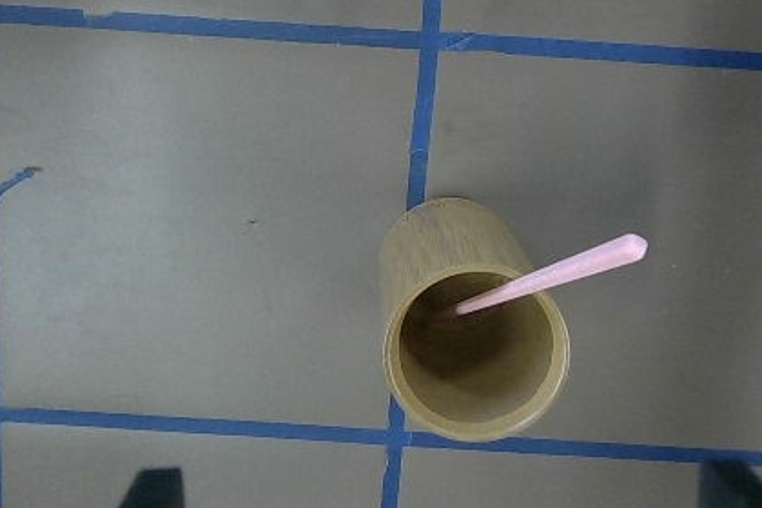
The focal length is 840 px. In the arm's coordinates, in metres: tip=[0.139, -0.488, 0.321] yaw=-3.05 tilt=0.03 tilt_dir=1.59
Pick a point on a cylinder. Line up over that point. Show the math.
Cylinder: at (476, 376)
Where the gripper would land: (397, 201)
Offset right in the image ≈ 0.037 m
Offset up in the image ≈ -0.081 m
Image right, in the arm's axes = (cos(yaw), sin(yaw)) = (cos(-3.05), sin(-3.05)) = (-0.996, -0.091)
Image up, in the arm's axes = (-sin(yaw), cos(yaw)) = (0.091, -0.996)
Move = offset right × image right + offset up × image up = 0.037 × (-0.996, -0.091) + (-0.081) × (0.091, -0.996) = (-0.044, 0.077) m
New position = tip + move = (0.139, -0.488) + (-0.044, 0.077) = (0.095, -0.411) m
Distance to move = √((-0.044)² + 0.077²) = 0.089 m
Lined up before the move (within 0.02 m)? 0.089 ≥ 0.02, so no
